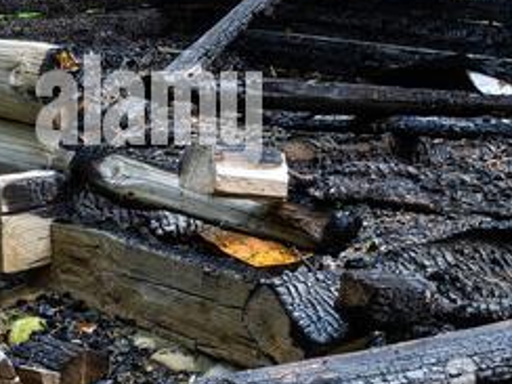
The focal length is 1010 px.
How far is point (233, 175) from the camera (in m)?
2.793
